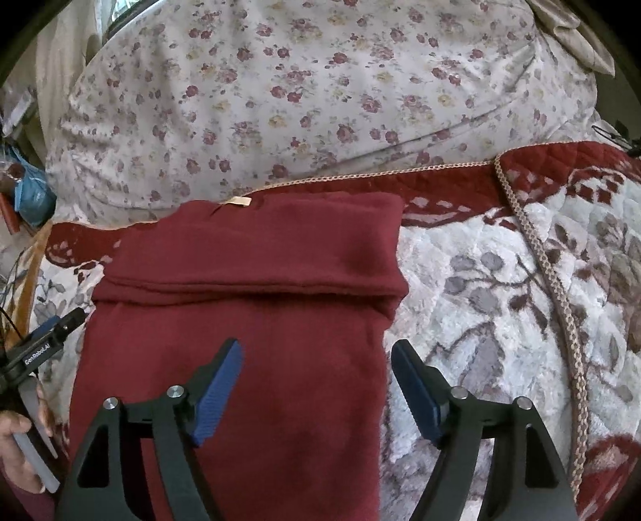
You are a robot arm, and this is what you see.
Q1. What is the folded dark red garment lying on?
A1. It is lying on a thick blanket with a leafy pattern and braided trim.

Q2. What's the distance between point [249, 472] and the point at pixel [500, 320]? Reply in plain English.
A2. approx 8.0 inches

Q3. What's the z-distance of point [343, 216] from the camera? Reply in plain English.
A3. Roughly 8.8 inches from the viewpoint.

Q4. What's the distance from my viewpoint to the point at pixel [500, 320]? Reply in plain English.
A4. Its depth is about 5.8 inches.

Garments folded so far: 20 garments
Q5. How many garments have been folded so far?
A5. 20 garments

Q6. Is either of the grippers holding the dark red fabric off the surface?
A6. No, the dark red fabric is lying flat and neither gripper is holding it.

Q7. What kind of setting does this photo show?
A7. It shows what looks like a bed or similar soft surface covered with patterned fabrics.

